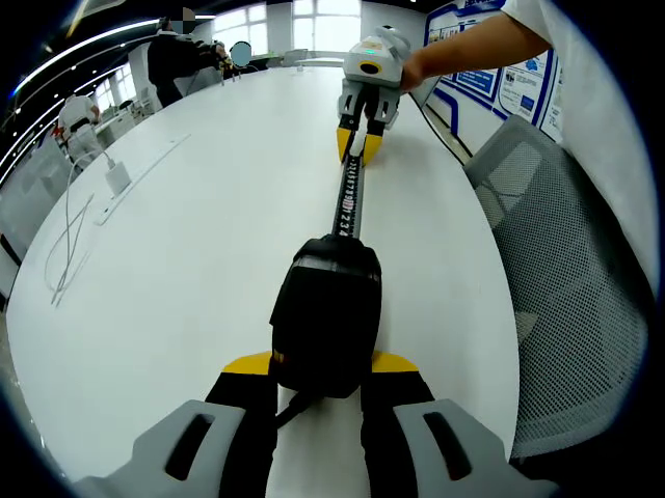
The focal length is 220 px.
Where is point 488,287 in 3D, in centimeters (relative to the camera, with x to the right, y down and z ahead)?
(16.8, 3.6, 18.1)

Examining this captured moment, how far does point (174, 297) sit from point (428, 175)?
0.358 m

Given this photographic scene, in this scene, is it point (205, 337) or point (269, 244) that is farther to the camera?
point (269, 244)

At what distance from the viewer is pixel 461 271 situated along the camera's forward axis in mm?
193

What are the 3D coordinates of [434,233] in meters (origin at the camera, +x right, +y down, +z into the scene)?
(0.119, -0.021, 0.222)

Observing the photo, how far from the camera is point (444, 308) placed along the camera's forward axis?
6.68 inches

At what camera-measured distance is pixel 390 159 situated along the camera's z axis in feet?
1.028

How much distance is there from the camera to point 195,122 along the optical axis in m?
0.455

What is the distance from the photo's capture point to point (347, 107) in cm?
25.9

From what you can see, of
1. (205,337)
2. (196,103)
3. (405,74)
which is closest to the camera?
(205,337)

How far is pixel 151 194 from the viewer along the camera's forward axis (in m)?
0.258

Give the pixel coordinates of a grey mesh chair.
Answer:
[561, 260]

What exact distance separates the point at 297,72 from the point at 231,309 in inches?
57.90

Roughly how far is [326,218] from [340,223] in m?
0.022

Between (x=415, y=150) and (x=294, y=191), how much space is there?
0.791ft

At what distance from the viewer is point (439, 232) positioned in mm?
223

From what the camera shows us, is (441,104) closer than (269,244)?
No

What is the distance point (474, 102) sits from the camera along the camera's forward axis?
1.691 meters
